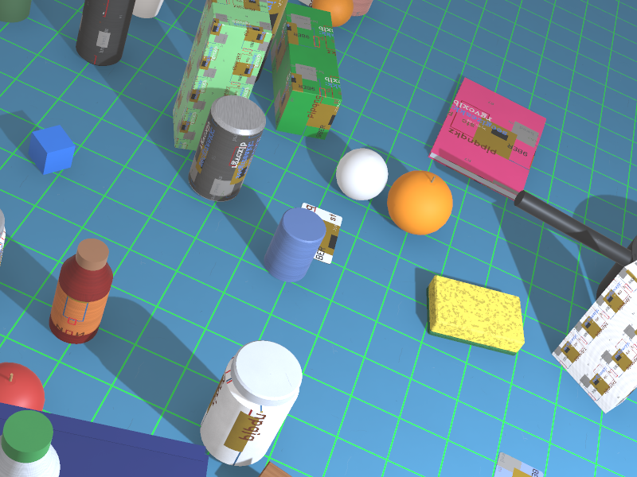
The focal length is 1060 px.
The range from the camera to the point at 339,180 is 1.34 m.
Between the point at 229,83 and the book at 489,139, the more distant from the lens is the book at 489,139.
Measured from the camera, the point at 582,88 sits behind the can at 226,148 by 0.51 m.
The z-distance from the camera to the cylinder at 295,244 is 1.19 m.
